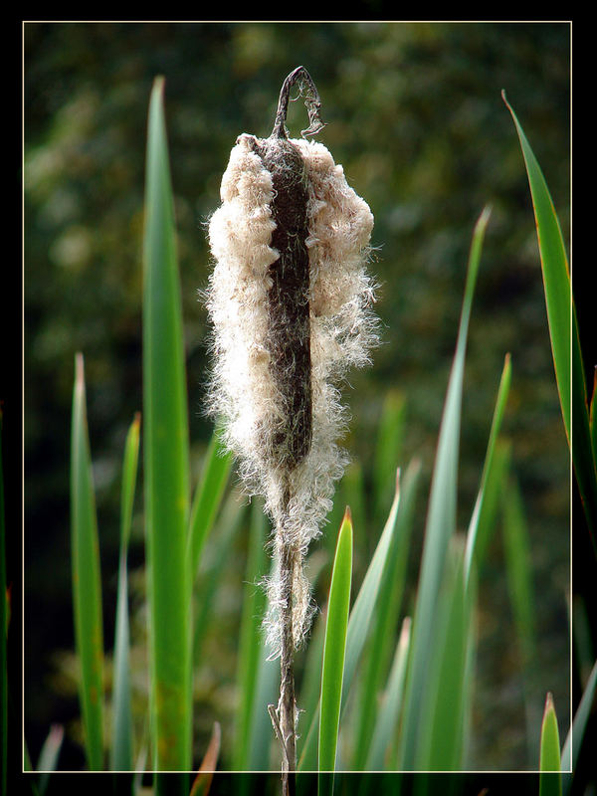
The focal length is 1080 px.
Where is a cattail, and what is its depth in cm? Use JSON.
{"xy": [287, 345], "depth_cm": 49.5}
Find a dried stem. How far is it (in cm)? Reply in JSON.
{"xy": [308, 102], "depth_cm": 53.2}
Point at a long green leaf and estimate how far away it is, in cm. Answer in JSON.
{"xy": [163, 461], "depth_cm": 41.0}
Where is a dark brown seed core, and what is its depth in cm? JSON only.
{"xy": [288, 301], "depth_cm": 49.4}
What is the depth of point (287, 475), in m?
0.514
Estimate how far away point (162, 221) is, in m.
0.416
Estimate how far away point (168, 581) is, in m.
0.417
